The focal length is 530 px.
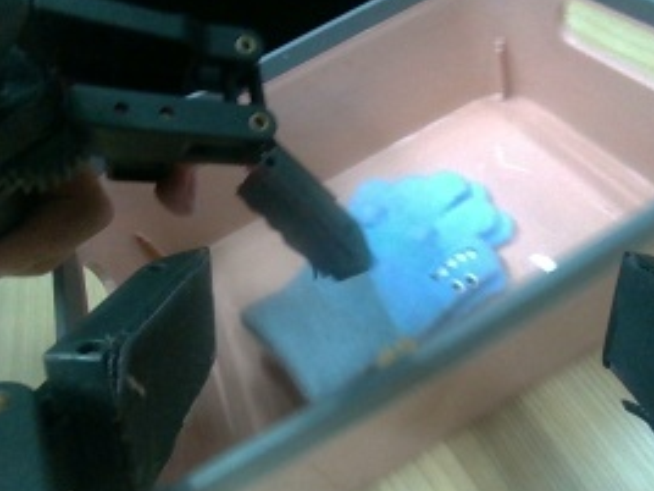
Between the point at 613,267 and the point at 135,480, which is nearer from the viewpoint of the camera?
the point at 135,480

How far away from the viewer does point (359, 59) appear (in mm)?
292

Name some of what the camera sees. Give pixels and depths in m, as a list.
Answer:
- blue glove (428,247): 0.250 m

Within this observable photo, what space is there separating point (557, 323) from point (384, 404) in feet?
0.231

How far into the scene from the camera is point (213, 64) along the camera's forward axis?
0.469 ft

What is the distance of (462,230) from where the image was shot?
0.249m

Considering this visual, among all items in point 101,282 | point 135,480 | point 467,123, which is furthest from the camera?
point 467,123

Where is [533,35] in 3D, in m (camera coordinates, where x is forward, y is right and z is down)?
(0.286, 0.113, -0.115)

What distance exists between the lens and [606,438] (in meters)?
0.191

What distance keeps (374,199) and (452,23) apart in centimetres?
11.3

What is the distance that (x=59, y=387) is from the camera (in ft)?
0.223

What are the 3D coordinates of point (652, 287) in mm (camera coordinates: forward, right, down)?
(81, 52, 7)

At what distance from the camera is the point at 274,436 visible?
0.462 feet

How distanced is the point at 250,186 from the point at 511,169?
0.193 m

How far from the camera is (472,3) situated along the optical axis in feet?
0.960

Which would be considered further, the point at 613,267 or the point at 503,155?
the point at 503,155

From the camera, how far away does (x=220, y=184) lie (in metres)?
0.306

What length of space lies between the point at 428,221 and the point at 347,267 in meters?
0.124
